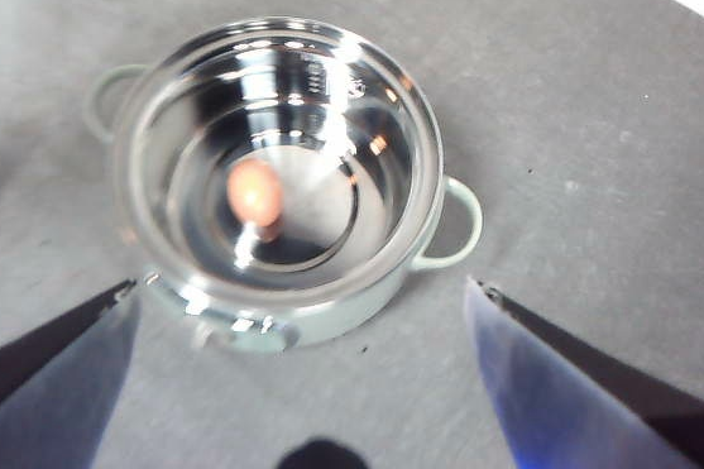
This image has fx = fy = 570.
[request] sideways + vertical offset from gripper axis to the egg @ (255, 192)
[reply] 0.045 m to the left / 0.094 m down.
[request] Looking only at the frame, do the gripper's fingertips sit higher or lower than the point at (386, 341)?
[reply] Higher.
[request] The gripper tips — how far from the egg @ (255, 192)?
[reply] Approximately 0.312 m.
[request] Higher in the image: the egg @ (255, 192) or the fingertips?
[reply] The egg @ (255, 192).
